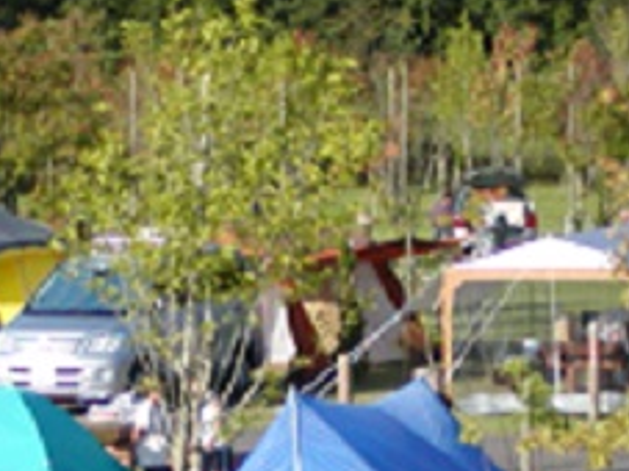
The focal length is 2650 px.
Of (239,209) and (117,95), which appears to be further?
(117,95)

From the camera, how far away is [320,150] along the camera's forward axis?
46.2 feet

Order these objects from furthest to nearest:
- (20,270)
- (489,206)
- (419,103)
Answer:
(419,103), (489,206), (20,270)

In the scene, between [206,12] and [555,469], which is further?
[555,469]

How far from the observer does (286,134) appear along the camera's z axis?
45.2ft

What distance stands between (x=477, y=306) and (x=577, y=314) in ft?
4.23

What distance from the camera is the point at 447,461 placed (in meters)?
16.4

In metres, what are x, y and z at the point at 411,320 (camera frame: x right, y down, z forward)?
(1.19, 1.04, 32.51)

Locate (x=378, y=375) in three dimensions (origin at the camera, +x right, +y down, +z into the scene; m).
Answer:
(0.77, 1.69, 32.06)

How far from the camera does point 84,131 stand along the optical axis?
4735 cm

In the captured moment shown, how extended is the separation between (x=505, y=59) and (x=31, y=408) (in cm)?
5832

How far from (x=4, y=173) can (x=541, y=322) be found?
17.0m

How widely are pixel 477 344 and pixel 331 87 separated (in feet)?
55.8

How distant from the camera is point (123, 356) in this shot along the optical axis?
27.6 m

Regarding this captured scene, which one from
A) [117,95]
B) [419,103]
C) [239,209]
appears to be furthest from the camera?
[419,103]

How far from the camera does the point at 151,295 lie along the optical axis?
13.5 m

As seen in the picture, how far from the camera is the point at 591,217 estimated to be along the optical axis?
58.6m

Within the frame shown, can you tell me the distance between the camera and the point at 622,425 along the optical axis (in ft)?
36.0

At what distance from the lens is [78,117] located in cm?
4851

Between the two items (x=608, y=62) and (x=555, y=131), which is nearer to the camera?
(x=555, y=131)

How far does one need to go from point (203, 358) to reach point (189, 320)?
274 mm

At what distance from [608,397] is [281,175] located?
44.5 feet

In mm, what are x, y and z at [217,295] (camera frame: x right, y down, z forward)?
(-498, 306, 13609)
